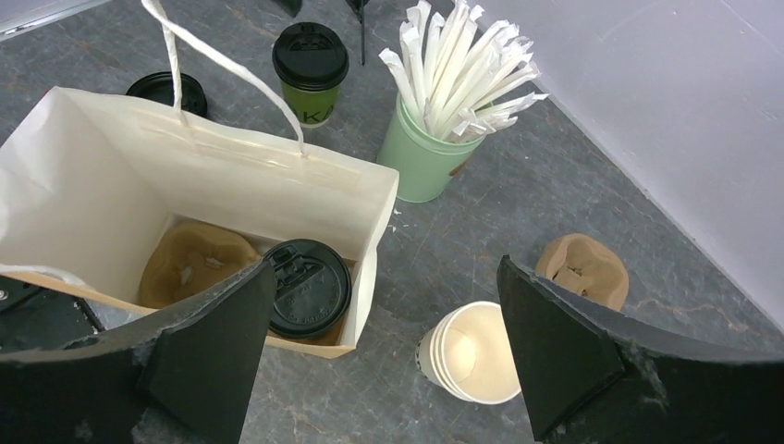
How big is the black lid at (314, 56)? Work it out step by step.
Real size: about 8.6 cm
Edges: (273, 56), (348, 56)
Size in pixels = 348 - 273 = 75 px
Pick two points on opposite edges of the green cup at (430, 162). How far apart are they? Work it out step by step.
Real size: about 9.7 cm
Edges: (384, 140), (456, 175)
Size in pixels = sqrt((456 - 384)^2 + (175 - 140)^2) = 80 px
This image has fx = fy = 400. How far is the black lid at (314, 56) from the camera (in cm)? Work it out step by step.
Depth = focal length * real size / size in pixels = 400 * 8.6 / 75 = 45.9 cm
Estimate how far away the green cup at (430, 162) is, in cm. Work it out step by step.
Depth = focal length * real size / size in pixels = 400 * 9.7 / 80 = 48.5 cm
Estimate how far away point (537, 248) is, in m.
0.574
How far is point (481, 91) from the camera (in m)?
0.396
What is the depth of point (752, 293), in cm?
62.0
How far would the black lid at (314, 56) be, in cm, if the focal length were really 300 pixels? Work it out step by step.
Depth = focal length * real size / size in pixels = 300 * 8.6 / 75 = 34.4 cm
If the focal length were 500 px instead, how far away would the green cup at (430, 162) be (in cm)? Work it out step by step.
Depth = focal length * real size / size in pixels = 500 * 9.7 / 80 = 60.6 cm
